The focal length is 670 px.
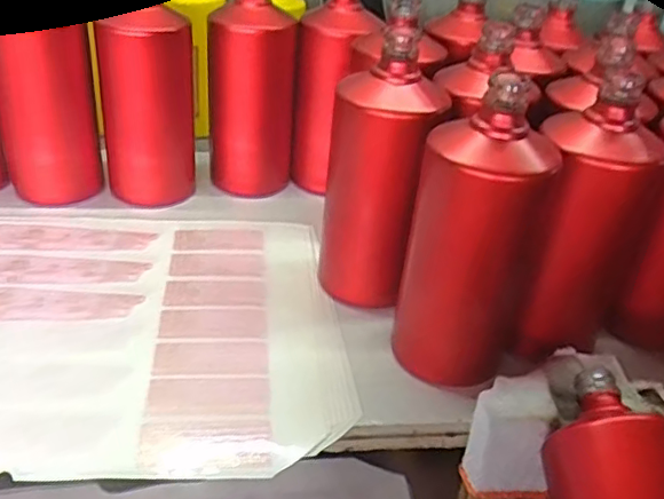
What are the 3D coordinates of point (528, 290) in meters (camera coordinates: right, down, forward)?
(0.131, 0.027, 0.444)

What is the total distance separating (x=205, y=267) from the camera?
55.3 cm

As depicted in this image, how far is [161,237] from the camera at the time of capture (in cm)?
58.2

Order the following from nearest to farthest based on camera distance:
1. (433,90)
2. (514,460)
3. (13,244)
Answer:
(514,460) < (433,90) < (13,244)

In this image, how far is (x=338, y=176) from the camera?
1.612 ft

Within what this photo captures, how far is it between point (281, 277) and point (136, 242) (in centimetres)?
13.2

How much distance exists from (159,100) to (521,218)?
0.337 meters

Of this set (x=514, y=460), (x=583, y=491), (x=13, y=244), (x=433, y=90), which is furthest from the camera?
(x=13, y=244)

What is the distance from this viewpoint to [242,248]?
0.581 meters

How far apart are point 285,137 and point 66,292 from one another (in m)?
0.253

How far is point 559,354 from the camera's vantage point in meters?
0.460

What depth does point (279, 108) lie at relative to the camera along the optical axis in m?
0.622

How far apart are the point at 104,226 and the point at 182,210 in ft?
0.242

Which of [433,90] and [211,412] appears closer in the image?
[211,412]

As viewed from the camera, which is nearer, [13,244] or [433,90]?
[433,90]

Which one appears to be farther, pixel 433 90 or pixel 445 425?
pixel 433 90

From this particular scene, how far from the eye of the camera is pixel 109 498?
18.64 inches

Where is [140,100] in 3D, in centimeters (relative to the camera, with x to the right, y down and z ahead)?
(-16.7, -13.0, 57.9)

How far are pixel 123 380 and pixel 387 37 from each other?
0.288 meters

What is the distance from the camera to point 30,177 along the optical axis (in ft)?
1.985

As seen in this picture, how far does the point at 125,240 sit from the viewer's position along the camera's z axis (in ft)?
1.878

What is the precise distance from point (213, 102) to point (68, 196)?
0.528 ft

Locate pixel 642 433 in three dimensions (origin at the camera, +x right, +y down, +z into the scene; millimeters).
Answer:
(169, 100, 362)
